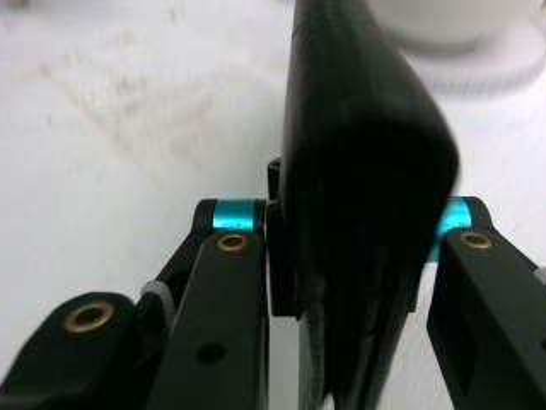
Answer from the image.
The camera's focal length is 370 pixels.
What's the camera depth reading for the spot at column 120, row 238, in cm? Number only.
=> 18.1
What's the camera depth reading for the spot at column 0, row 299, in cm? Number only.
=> 16.5
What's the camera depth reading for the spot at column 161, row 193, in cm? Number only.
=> 19.8
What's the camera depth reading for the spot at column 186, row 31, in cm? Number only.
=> 32.1
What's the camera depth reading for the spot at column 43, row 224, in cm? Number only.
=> 19.1
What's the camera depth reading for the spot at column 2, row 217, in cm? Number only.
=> 19.6
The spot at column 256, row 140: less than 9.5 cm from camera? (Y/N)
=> N
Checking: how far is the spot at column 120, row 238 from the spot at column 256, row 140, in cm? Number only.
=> 9.1
